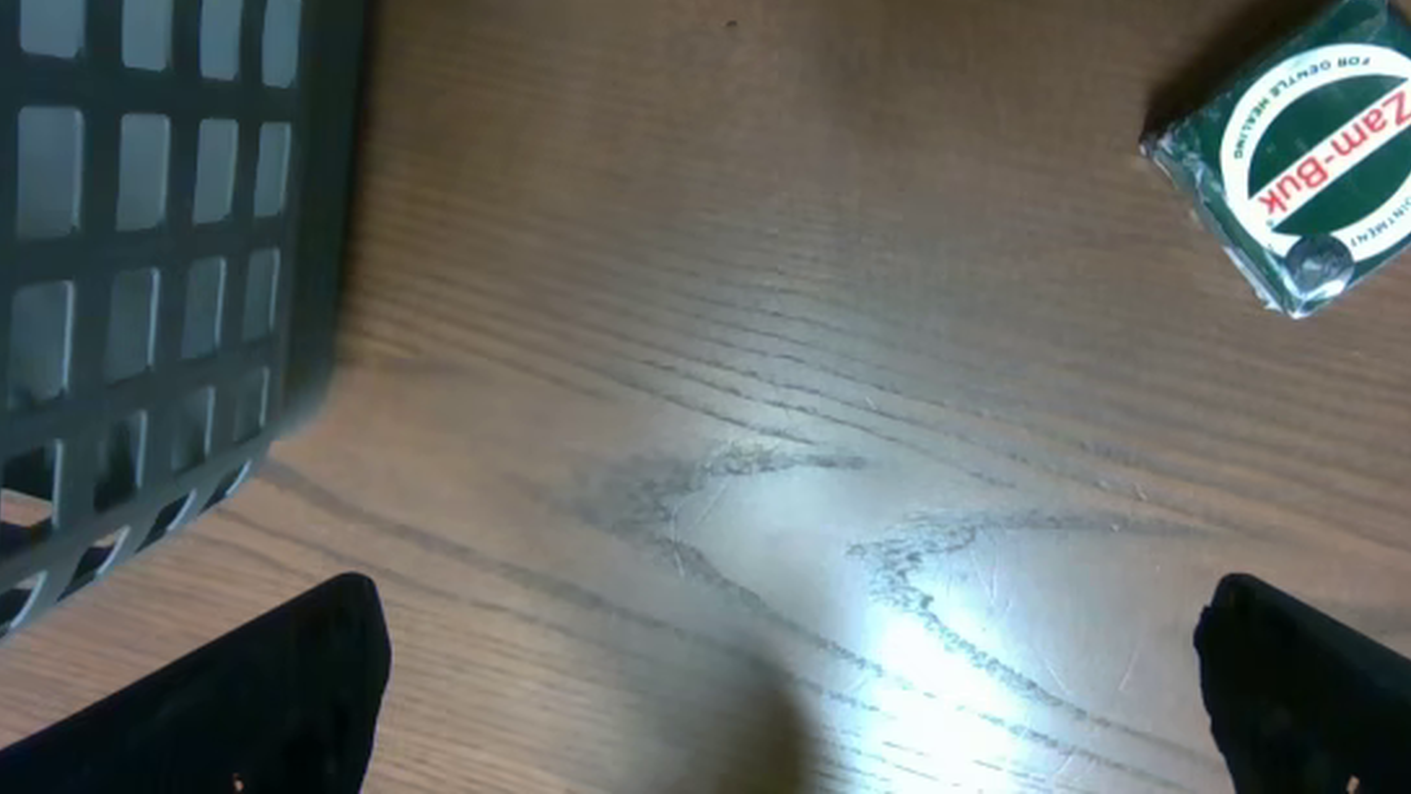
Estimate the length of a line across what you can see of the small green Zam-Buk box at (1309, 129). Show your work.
Actual size ≈ 6.1 cm
Edges: (1259, 60), (1398, 251)
Size in pixels = sqrt((1398 - 1259)^2 + (251 - 60)^2) = 236 px
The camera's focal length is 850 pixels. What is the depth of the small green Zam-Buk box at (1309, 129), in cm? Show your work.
Distance = focal length * actual size / size in pixels = 850 * 6.1 / 236 = 22.0 cm
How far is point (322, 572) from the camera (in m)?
0.322
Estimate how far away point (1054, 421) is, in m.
0.263
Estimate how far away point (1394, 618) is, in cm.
25.5
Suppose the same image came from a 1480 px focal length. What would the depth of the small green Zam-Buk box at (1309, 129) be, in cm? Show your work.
Distance = focal length * actual size / size in pixels = 1480 * 6.1 / 236 = 38.3 cm
